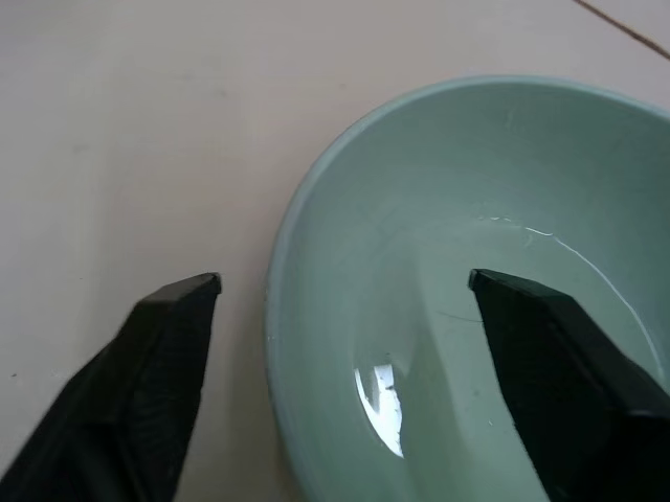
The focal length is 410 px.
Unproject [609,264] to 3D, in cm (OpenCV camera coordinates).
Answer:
(9.6, 0.5, 14.1)

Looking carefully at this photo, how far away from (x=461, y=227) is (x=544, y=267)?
0.033 m

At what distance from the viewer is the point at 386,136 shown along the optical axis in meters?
0.107

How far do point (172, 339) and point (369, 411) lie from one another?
6.3cm

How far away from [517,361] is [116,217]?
0.130 metres

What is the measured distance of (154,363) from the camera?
6.3cm

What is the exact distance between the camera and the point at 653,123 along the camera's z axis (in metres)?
0.118

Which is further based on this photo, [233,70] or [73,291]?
[233,70]

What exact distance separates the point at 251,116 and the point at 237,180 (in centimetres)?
3.1

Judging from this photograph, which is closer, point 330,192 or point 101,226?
point 330,192

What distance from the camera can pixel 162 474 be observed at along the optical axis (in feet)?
0.216

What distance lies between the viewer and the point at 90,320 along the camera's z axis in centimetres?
12.5

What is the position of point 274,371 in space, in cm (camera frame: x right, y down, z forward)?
(-1.1, 2.4, 8.1)

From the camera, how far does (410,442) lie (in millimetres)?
110

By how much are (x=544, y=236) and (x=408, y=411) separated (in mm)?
80

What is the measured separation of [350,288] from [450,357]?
0.118 ft

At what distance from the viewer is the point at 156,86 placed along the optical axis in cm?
16.8

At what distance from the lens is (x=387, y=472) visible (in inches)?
4.13

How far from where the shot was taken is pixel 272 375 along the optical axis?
0.265ft

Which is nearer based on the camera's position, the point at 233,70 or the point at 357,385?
the point at 357,385

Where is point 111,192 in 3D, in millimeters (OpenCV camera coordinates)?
(-77, -20, 145)
